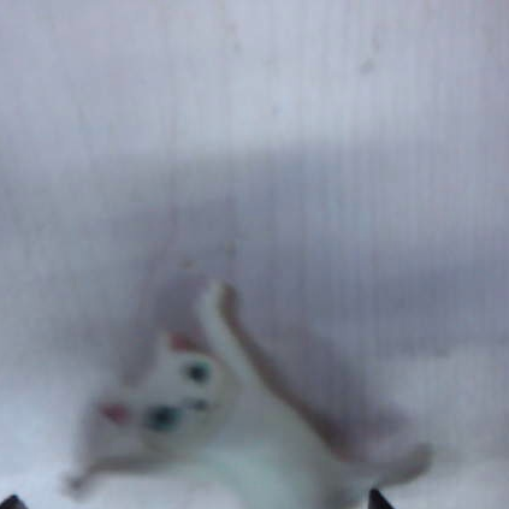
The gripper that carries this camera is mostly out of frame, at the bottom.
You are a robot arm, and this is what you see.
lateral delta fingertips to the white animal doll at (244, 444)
Right 0.7cm
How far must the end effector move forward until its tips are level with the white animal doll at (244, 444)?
1.7cm
